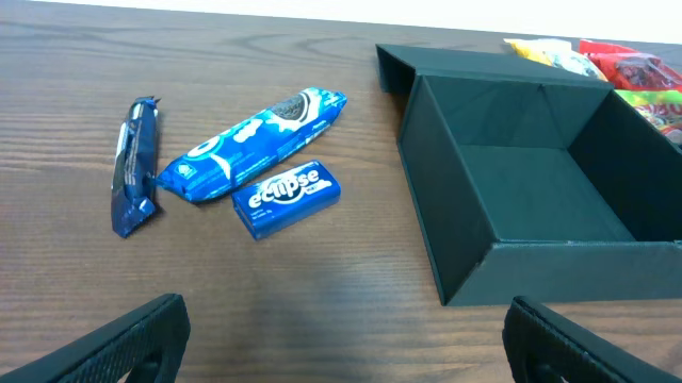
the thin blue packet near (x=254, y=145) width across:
43 mm.
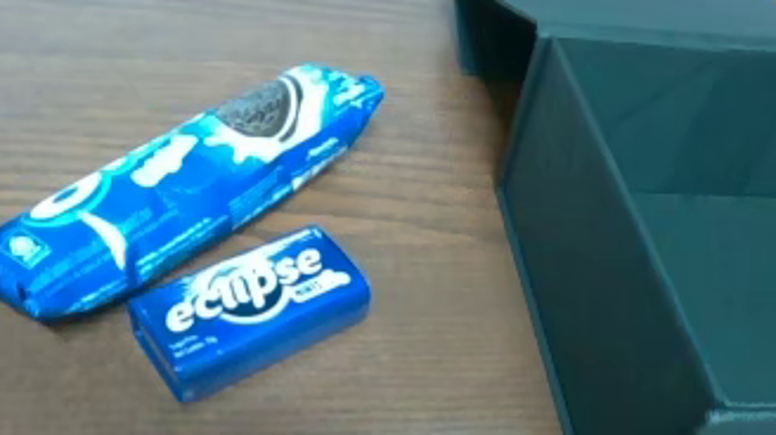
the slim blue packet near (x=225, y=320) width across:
39 mm.
